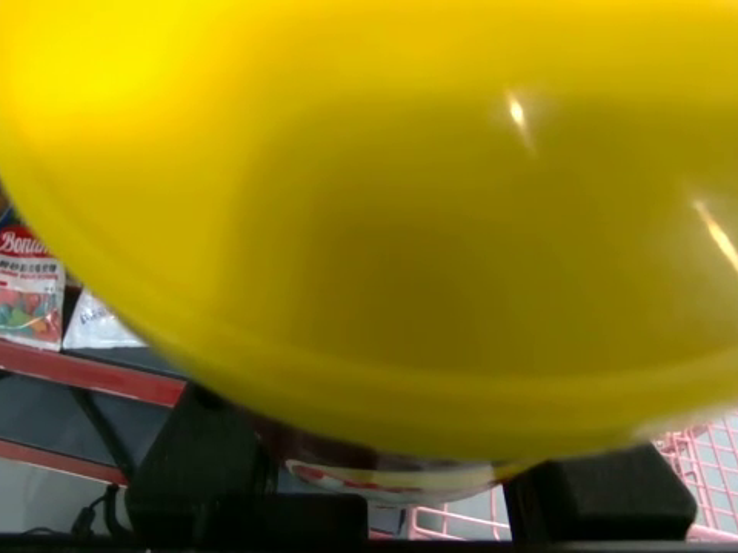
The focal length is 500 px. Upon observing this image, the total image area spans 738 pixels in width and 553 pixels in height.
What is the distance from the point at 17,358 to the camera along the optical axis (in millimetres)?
628

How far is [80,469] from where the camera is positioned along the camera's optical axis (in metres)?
0.932

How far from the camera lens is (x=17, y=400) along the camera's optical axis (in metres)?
0.958

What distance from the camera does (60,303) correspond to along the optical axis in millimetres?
629

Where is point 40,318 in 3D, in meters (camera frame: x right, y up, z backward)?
(-0.426, -0.055, -0.622)

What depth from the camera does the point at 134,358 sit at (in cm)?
62.3

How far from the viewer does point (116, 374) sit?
62.1 cm

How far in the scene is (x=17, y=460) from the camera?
3.106ft

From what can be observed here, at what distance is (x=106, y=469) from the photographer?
92.7cm

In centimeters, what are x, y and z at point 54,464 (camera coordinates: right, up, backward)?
(-61.1, -36.6, -93.1)

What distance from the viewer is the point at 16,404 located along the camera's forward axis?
954mm
